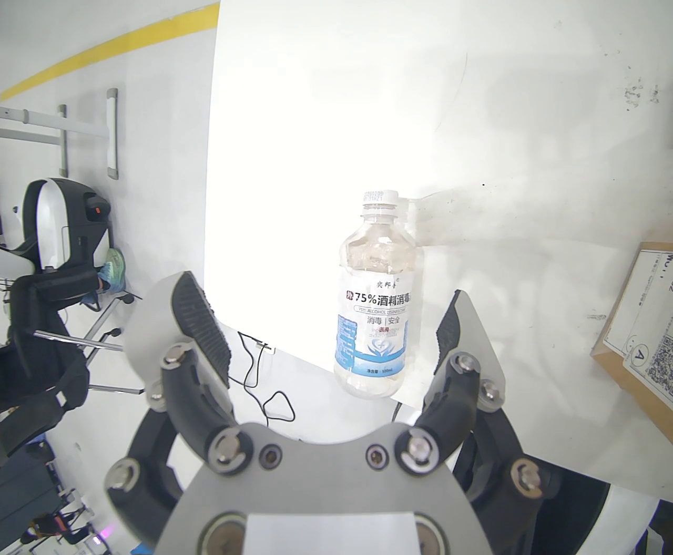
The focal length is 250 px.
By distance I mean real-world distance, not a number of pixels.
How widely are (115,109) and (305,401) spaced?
1838 millimetres

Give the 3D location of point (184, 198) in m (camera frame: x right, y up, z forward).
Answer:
(-0.688, 0.395, 1.186)

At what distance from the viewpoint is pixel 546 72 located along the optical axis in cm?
17.0

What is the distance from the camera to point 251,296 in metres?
0.335

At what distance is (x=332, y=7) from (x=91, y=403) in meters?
3.190

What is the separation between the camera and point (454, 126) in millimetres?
205

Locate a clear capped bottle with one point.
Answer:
[376,309]

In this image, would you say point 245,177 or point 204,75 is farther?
point 204,75

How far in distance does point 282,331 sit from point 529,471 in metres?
0.286

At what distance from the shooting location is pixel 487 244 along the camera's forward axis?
21.2 cm

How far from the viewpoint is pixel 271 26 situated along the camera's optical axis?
250mm

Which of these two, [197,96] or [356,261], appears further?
[197,96]

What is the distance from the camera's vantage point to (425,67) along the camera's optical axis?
20.4cm

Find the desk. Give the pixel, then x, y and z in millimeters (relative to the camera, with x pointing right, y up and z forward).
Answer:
(473,104), at (118, 143, 195)

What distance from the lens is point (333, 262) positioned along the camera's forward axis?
277 millimetres

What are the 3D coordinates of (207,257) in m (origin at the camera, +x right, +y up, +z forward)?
(-0.170, 0.033, 0.354)

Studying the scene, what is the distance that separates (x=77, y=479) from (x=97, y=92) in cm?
465.1

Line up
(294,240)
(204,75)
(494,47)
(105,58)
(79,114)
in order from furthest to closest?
(79,114) > (105,58) > (204,75) > (294,240) > (494,47)

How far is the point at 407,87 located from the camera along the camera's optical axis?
0.213 metres
